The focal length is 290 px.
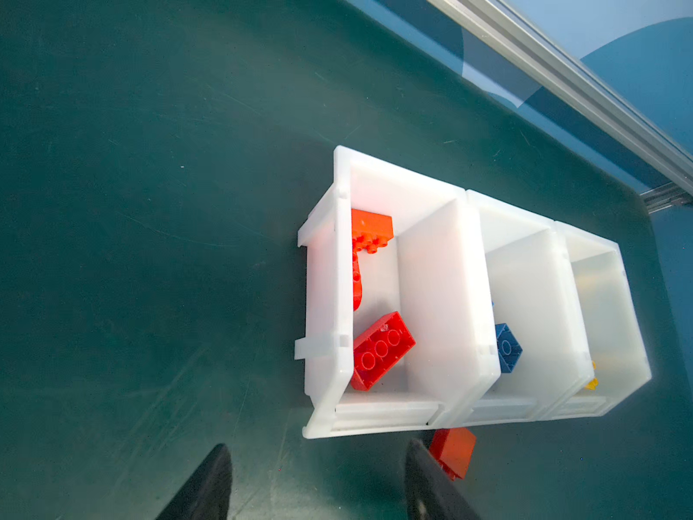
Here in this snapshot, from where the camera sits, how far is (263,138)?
26.4cm

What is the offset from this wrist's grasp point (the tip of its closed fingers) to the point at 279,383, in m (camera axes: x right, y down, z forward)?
(-0.041, 0.031, 0.121)

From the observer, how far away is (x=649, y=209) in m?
0.67

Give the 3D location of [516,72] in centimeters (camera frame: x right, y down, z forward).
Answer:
(23.9, -24.9, 46.2)

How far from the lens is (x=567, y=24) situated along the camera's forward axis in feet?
1.37

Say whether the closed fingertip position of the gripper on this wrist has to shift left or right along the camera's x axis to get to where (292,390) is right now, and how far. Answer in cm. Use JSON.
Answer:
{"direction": "left", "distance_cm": 3.2}

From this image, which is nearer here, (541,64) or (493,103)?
(541,64)

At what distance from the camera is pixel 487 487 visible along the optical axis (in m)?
0.28

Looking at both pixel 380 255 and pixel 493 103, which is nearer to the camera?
pixel 380 255

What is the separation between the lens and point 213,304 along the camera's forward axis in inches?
8.02

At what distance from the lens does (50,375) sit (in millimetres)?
149

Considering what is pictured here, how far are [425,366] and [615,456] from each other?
33.7 centimetres

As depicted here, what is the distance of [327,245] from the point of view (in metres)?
0.21

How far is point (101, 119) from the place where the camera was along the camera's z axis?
0.661 ft

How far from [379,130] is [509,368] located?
0.859 ft

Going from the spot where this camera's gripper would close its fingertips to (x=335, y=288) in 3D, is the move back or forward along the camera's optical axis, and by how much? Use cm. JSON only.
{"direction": "forward", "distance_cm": 8.3}

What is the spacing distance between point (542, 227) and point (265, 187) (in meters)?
0.26

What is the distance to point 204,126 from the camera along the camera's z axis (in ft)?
0.79

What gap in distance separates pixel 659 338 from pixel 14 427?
805 millimetres

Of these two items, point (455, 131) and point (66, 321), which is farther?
point (455, 131)

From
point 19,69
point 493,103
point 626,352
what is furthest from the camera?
point 493,103

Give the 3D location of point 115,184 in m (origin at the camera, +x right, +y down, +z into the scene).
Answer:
(-0.165, -0.050, 0.194)

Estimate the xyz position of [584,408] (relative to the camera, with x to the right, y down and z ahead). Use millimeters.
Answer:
(244, 145, 318)

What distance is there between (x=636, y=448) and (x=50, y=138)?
2.308 feet

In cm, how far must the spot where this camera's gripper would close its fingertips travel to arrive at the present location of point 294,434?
13.6

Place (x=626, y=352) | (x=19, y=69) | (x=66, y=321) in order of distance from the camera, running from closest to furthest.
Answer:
(x=66, y=321) → (x=19, y=69) → (x=626, y=352)

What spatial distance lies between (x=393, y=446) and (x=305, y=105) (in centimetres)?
30.8
